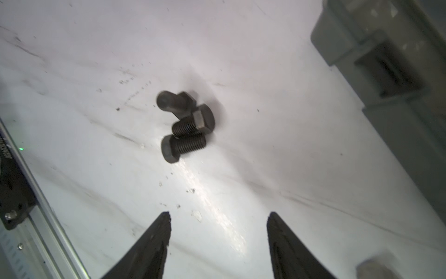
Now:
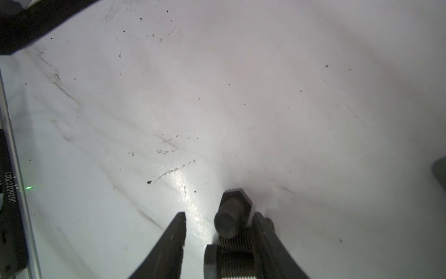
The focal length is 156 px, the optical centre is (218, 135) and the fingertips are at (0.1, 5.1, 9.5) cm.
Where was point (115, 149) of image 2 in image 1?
[85, 91]
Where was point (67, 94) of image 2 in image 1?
[31, 53]
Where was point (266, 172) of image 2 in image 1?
[204, 76]
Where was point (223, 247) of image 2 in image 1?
[175, 133]
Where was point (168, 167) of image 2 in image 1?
[130, 92]
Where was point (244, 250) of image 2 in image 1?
[189, 129]
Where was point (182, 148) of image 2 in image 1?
[139, 74]
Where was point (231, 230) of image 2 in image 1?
[169, 106]
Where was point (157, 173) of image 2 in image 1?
[123, 100]
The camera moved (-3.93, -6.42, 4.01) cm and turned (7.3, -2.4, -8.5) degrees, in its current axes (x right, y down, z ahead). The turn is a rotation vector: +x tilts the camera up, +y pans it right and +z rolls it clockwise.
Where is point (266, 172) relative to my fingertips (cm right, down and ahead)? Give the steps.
Match in image 1: (204, 76)
Lens distortion: small, but non-square pixels can throw off triangulation
Depth by eye ≈ 12.6 cm
Right of the camera ≈ 3.8 cm
Down from the camera ≈ 2.8 cm
From the fingertips = (right, down, depth) − fingertips = (3.8, 2.8, 12.6) − (0.1, 5.1, 9.5) = (3.7, -2.3, 3.1) cm
Is that point where the fingertips would close? no
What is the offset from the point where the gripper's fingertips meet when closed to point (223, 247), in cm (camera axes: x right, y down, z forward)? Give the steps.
Match in image 1: (175, 133)
Lens distortion: small, but non-square pixels can throw off triangulation
Depth by eye ≈ 11.4 cm
Right of the camera ≈ 0.3 cm
Down from the camera ≈ 7.6 cm
From the fingertips = (right, down, depth) − fingertips = (0.3, 7.6, 11.4) − (0.1, 5.1, 9.5) = (0.2, 2.5, 1.9) cm
Is that point where the fingertips would close? no
